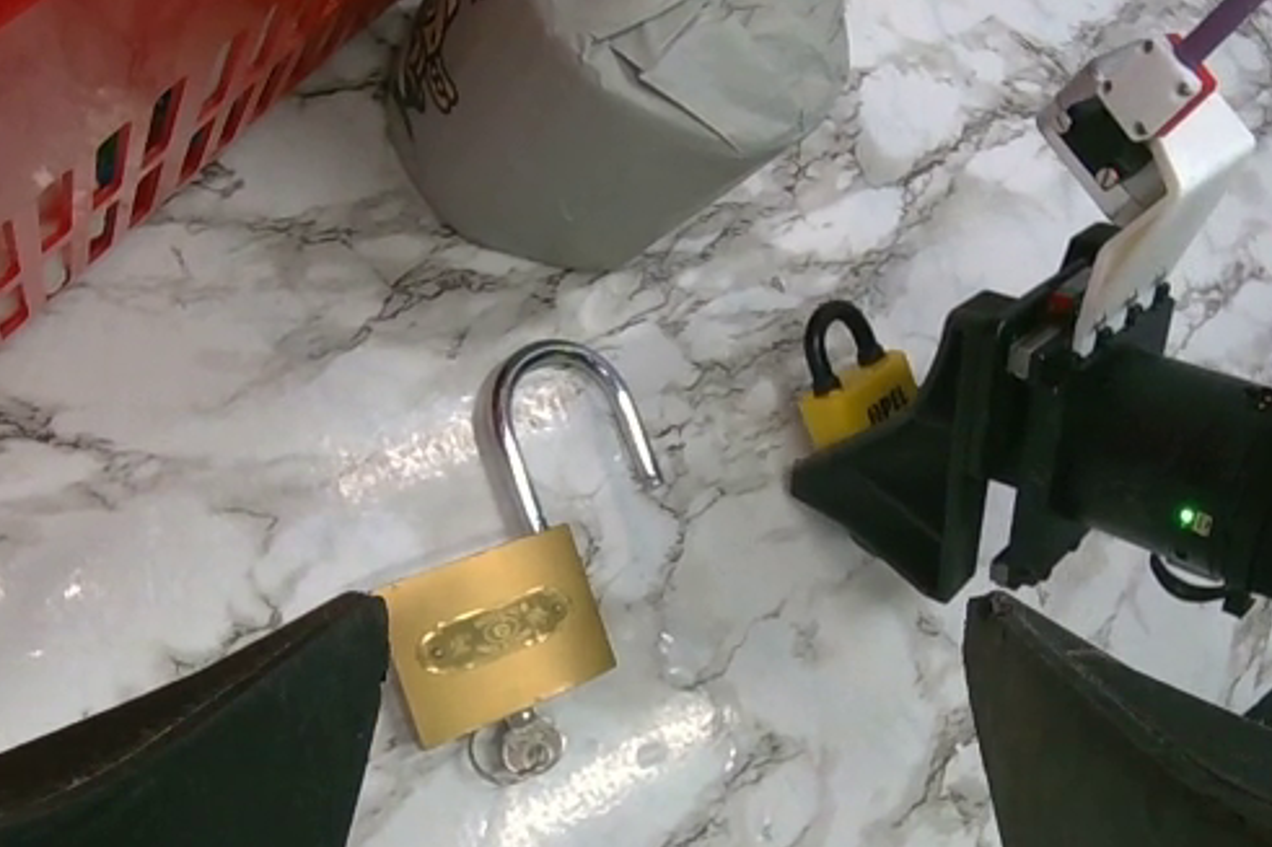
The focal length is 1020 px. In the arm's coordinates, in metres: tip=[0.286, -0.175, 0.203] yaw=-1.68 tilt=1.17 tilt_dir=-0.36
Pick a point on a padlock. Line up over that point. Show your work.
Padlock: pixel (493, 630)
Going straight down, the gripper lands at: (388, 667)
Error right in the image: about 0.027 m
Error up in the image: about 0.011 m
Image right, in the arm's axes = (cos(yaw), sin(yaw)) = (cos(-1.68), sin(-1.68)) = (-0.109, -0.994)
Image up, in the arm's axes = (-sin(yaw), cos(yaw)) = (0.994, -0.109)
Move = error right * image right + error up * image up = 0.027 * (-0.109, -0.994) + 0.011 * (0.994, -0.109) = (0.008, -0.028) m
New position = tip + move = (0.286, -0.175) + (0.008, -0.028) = (0.294, -0.203) m
Length of the move = sqrt(0.008^2 + (-0.028)^2) = 0.029 m
Already lined up (within 0.02 m)? 0.029 >= 0.02, so no
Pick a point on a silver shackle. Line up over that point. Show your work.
Silver shackle: pixel (540, 356)
Going straight down, the gripper lands at: (388, 667)
Error right in the image: about 0.040 m
Error up in the image: about 0.103 m
Image right, in the arm's axes = (cos(yaw), sin(yaw)) = (cos(-1.68), sin(-1.68)) = (-0.109, -0.994)
Image up, in the arm's axes = (-sin(yaw), cos(yaw)) = (0.994, -0.109)
Move = error right * image right + error up * image up = 0.040 * (-0.109, -0.994) + 0.103 * (0.994, -0.109) = (0.098, -0.051) m
New position = tip + move = (0.286, -0.175) + (0.098, -0.051) = (0.384, -0.226) m
Length of the move = sqrt(0.098^2 + (-0.051)^2) = 0.110 m
Already lined up (within 0.02 m)? 0.110 >= 0.02, so no
